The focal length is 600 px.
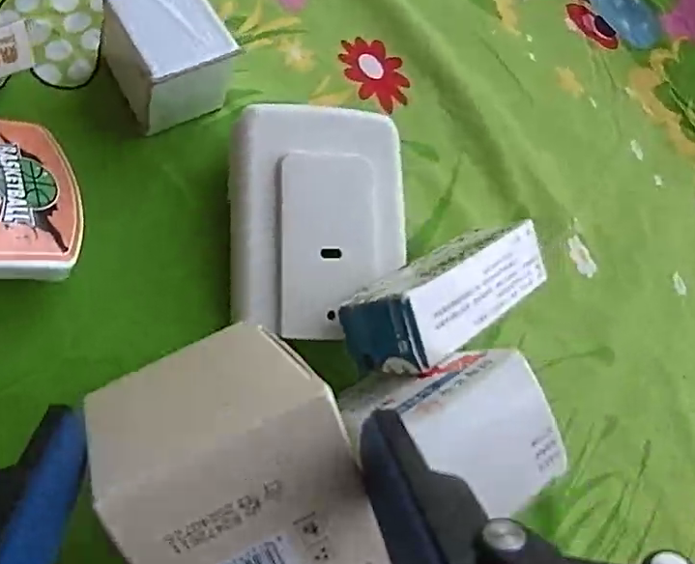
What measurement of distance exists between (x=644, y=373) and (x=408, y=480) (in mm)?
206

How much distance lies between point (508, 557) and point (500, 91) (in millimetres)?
238

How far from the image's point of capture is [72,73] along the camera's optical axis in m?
0.198

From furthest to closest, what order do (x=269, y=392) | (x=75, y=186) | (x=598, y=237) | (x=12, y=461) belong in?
(x=598, y=237) > (x=75, y=186) > (x=12, y=461) > (x=269, y=392)

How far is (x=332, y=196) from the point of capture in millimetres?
197

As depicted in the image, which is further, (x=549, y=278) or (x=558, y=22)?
(x=558, y=22)

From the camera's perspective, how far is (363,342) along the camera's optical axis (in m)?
0.183

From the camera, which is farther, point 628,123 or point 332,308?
point 628,123

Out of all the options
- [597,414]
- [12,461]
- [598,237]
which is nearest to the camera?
[12,461]

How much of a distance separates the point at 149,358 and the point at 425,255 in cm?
10.4

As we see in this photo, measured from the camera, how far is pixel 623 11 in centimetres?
32.3

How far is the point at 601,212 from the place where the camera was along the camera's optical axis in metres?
0.272

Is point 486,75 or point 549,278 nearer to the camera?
point 549,278

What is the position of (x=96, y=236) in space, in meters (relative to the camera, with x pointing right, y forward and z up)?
(-0.084, 0.187, 0.015)

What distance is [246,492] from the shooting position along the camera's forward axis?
107mm

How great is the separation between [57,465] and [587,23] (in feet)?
1.156

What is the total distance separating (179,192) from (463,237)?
0.107 metres

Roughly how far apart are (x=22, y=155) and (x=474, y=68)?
0.204m

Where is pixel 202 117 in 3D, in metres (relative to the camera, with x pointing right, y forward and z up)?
(-0.053, 0.212, 0.062)

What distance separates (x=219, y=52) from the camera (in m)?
0.182

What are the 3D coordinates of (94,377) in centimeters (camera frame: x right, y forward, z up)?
(-7.9, 17.5, -3.1)

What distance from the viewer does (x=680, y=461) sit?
9.91 inches

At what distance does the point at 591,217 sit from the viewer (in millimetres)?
268
